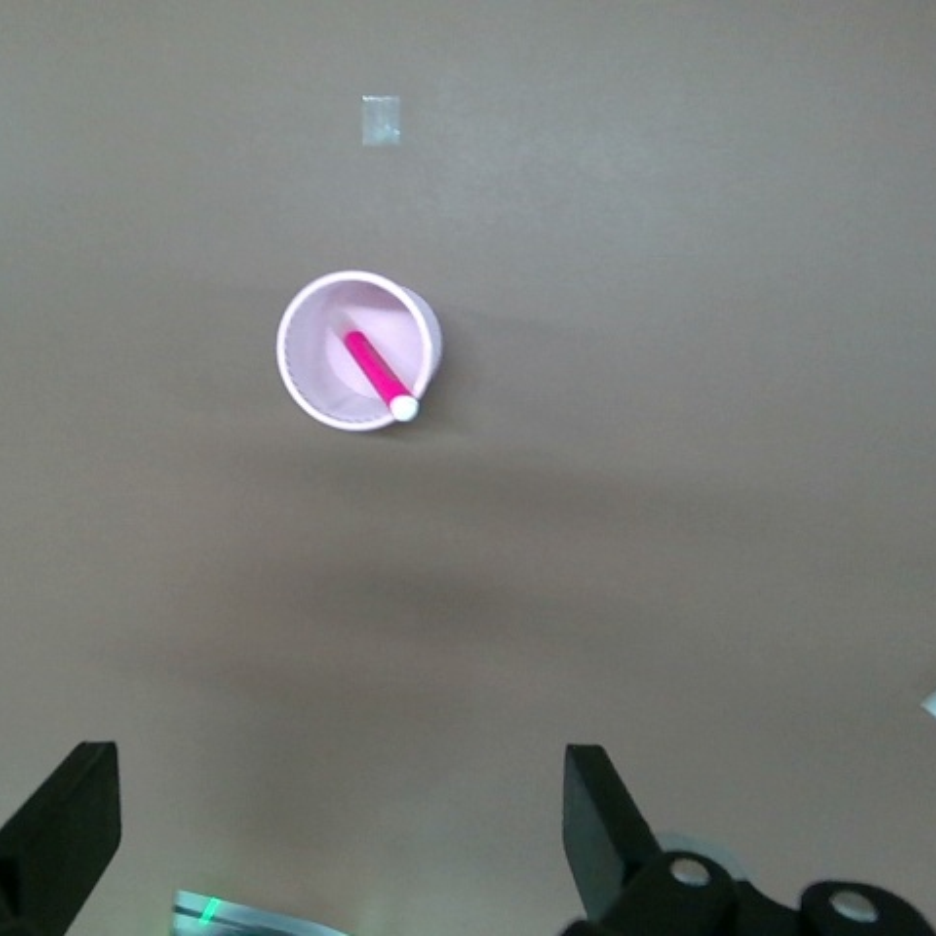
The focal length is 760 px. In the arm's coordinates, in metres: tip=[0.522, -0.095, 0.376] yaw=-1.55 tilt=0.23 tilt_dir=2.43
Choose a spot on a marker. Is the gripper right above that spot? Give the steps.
Marker: at (377, 371)
Where the gripper would land: (459, 427)
Offset right in the image ≈ -0.043 m
Offset up in the image ≈ 0.049 m
Image right, in the arm's axes = (cos(yaw), sin(yaw)) = (cos(-1.55), sin(-1.55)) = (0.021, -1.000)
Image up, in the arm's axes = (-sin(yaw), cos(yaw)) = (1.000, 0.021)
Move = offset right × image right + offset up × image up = -0.043 × (0.021, -1.000) + 0.049 × (1.000, 0.021) = (0.048, 0.044) m
Goal = tip + move = (0.522, -0.095) + (0.048, 0.044) = (0.570, -0.051) m
Distance to move = √(0.048² + 0.044²) = 0.065 m
Lined up (within 0.02 m)? 0.065 ≥ 0.02, so no
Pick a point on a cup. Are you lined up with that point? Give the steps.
Cup: at (318, 371)
Where the gripper would land: (459, 427)
Offset right in the image ≈ -0.090 m
Offset up in the image ≈ 0.044 m
Image right, in the arm's axes = (cos(yaw), sin(yaw)) = (cos(-1.55), sin(-1.55)) = (0.021, -1.000)
Image up, in the arm's axes = (-sin(yaw), cos(yaw)) = (1.000, 0.021)
Move = offset right × image right + offset up × image up = -0.090 × (0.021, -1.000) + 0.044 × (1.000, 0.021) = (0.042, 0.091) m
Goal = tip + move = (0.522, -0.095) + (0.042, 0.091) = (0.564, -0.004) m
Distance to move = √(0.042² + 0.091²) = 0.100 m
Lined up (within 0.02 m)? 0.100 ≥ 0.02, so no
